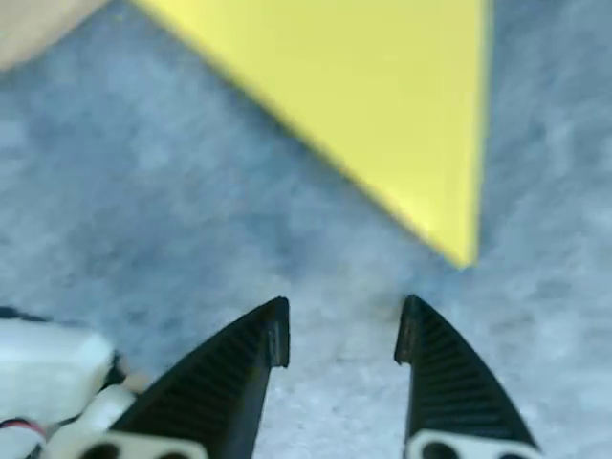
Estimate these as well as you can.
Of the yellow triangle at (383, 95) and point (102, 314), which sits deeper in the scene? point (102, 314)
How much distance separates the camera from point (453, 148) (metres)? about 0.095m
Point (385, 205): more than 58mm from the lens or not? yes
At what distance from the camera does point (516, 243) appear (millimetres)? about 106mm
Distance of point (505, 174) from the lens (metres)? about 0.098m
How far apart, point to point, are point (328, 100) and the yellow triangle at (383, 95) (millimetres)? about 12mm
